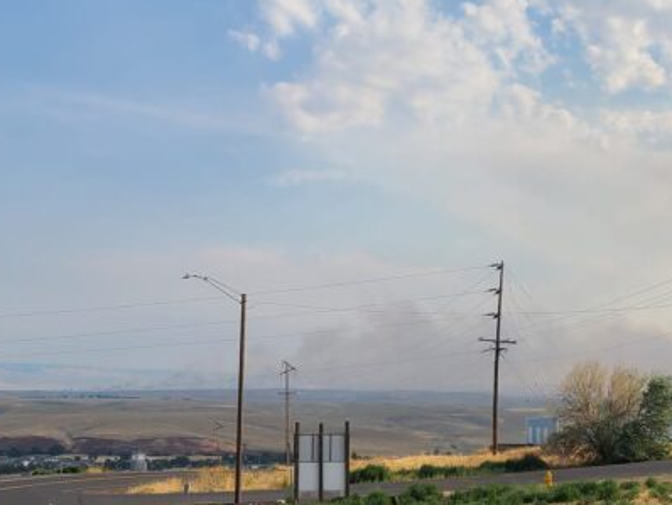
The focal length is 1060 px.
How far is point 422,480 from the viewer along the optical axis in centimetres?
5553

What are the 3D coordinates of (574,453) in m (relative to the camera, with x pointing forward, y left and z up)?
(67.61, -15.59, -13.15)

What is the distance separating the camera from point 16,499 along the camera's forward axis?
149ft

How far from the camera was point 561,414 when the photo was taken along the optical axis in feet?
227

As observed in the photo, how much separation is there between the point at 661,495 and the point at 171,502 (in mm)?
20835

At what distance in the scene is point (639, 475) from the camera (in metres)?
49.9

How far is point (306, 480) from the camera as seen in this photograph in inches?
1614

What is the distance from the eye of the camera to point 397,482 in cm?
5560

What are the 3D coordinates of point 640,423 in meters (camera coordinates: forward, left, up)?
(66.66, -19.60, -11.00)

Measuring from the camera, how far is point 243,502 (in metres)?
44.9

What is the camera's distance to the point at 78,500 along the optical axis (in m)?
45.6

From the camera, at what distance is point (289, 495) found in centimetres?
4871

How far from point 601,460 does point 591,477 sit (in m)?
15.8

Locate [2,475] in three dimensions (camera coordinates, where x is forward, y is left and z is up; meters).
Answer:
(78.14, 24.73, -16.63)
